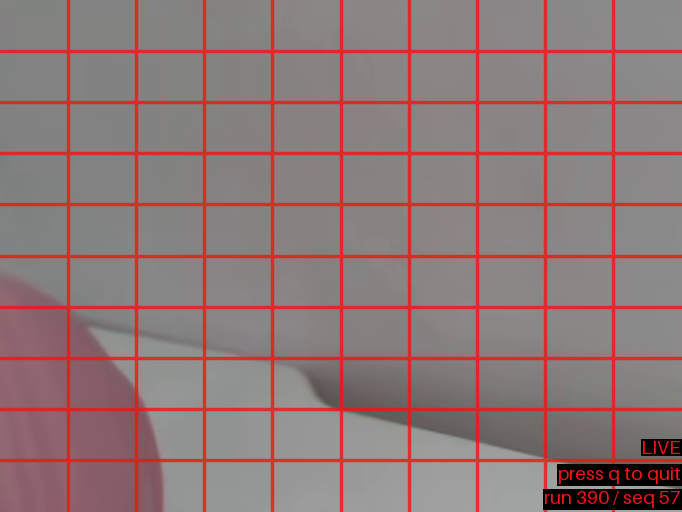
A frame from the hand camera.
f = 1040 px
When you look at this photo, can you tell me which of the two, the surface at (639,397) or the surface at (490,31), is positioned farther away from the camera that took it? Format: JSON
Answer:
{"estimate": "surface at (639,397)"}
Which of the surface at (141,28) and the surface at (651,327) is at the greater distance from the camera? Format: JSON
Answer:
{"estimate": "surface at (141,28)"}
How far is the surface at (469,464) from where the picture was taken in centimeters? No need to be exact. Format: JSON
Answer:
{"estimate_cm": 50}
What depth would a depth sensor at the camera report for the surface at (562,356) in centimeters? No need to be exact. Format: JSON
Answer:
{"estimate_cm": 47}
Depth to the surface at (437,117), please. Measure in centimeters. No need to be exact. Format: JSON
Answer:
{"estimate_cm": 43}
